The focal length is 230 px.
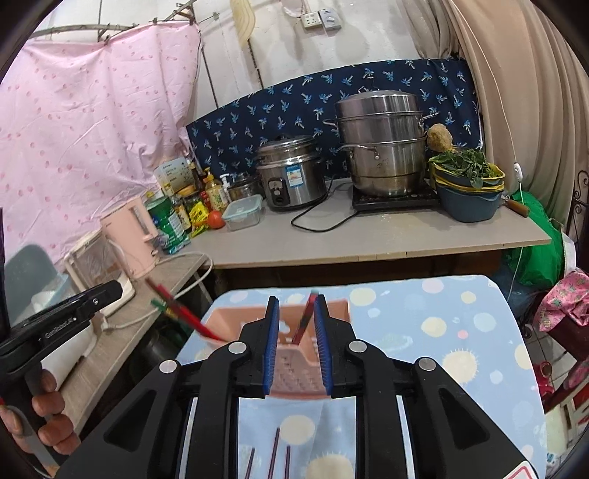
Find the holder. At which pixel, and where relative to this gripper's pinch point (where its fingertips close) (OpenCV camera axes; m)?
[294,364], offset (-0.003, 0.097, 0.109)

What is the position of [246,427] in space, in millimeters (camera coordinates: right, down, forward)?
(-75, 270, 258)

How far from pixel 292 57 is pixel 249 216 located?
2.700ft

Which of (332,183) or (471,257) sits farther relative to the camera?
(332,183)

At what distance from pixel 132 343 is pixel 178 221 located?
0.53 metres

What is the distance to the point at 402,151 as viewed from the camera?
55.3 centimetres

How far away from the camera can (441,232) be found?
50.9cm

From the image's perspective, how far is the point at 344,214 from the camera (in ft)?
2.36

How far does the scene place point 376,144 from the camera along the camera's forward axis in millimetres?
557

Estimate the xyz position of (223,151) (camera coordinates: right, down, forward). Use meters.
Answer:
(-0.387, -0.512, 1.093)

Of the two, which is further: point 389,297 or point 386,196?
point 386,196

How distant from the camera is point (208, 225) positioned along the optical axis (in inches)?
34.91

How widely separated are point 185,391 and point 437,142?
85.4 cm

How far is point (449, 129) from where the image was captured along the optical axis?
68.8cm

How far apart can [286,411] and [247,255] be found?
17.80 inches

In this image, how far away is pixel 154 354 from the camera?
53.5 centimetres

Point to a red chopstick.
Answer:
[306,317]

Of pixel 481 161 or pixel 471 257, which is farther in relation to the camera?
pixel 471 257

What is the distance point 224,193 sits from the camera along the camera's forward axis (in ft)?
3.37
